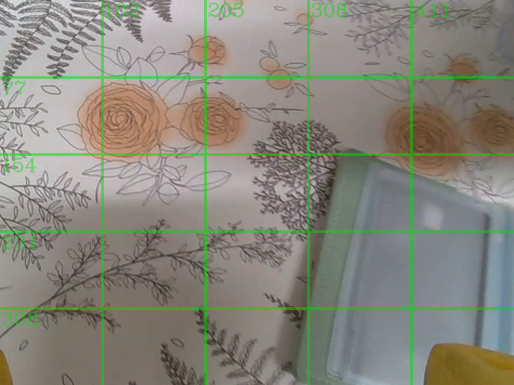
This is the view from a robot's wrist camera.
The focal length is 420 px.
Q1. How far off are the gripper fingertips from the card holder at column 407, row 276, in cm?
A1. About 12.4 cm from the card holder at column 407, row 276.

